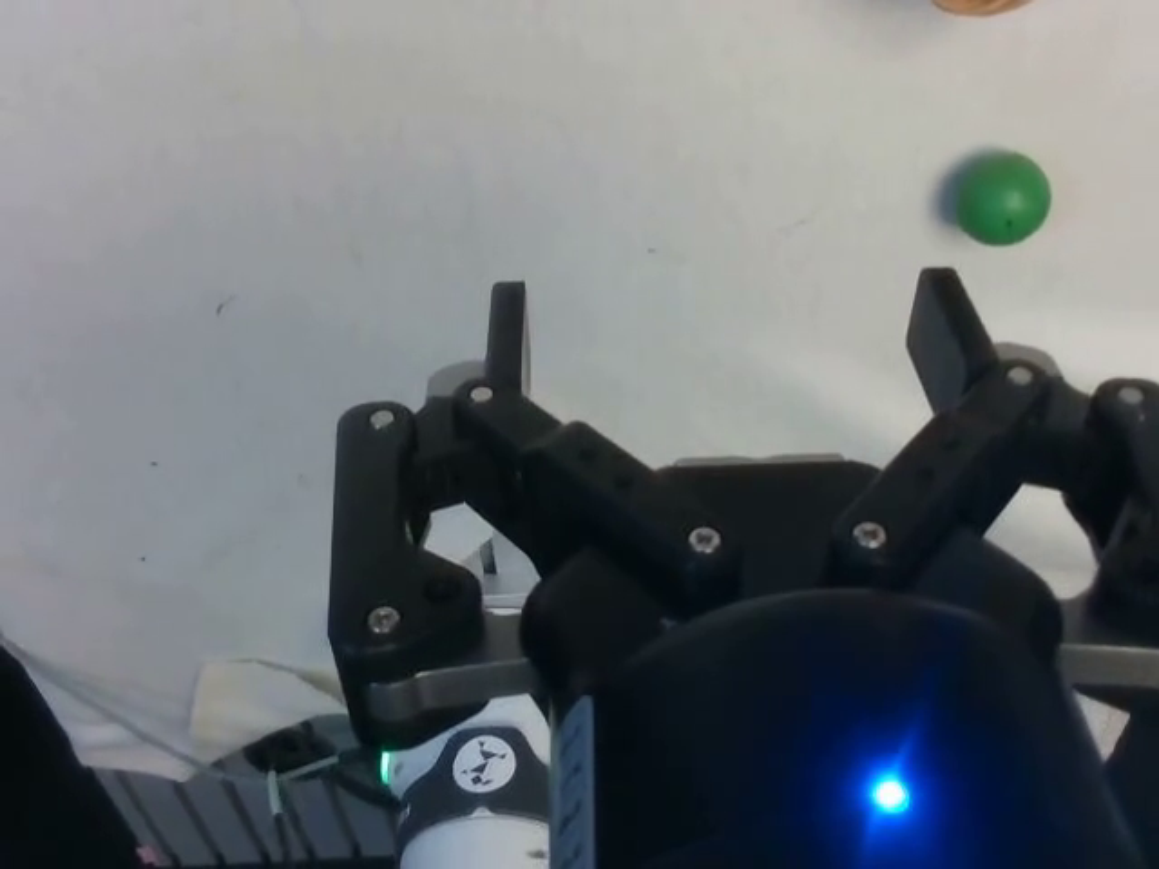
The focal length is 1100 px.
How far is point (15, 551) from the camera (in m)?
0.711
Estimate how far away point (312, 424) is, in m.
0.641
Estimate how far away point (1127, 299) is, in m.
0.589
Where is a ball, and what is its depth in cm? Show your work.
Location: (1002, 198)
Endpoints: (1004, 152), (1004, 245)
Span in the image = 245 − 152 = 93 px
True span ≈ 4.2 cm
Depth = focal length × true span / span in the image = 1100 × 4.2 / 93 = 49.7 cm
